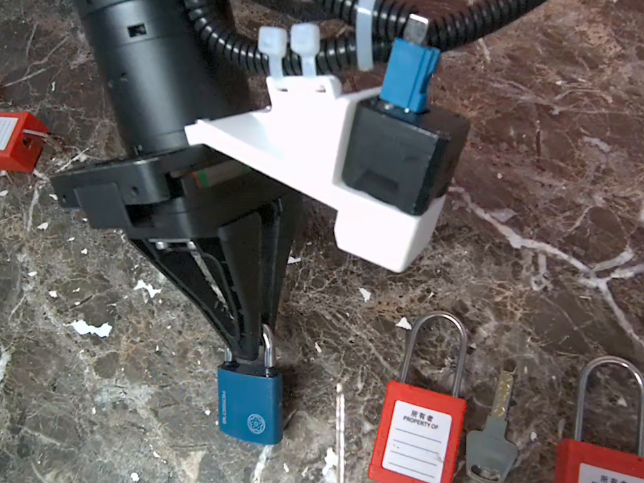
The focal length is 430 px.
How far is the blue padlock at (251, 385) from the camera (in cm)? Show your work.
Real size ≈ 3.5 cm
Edges: (218, 386), (282, 385)
Size in the image = √((282 - 218)² + (386 - 385)²) = 64 px
Depth = focal length · real size / size in the image = 430 · 3.5 / 64 = 23.5 cm
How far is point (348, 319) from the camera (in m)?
0.251
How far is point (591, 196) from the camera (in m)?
0.245
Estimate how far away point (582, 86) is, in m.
0.266
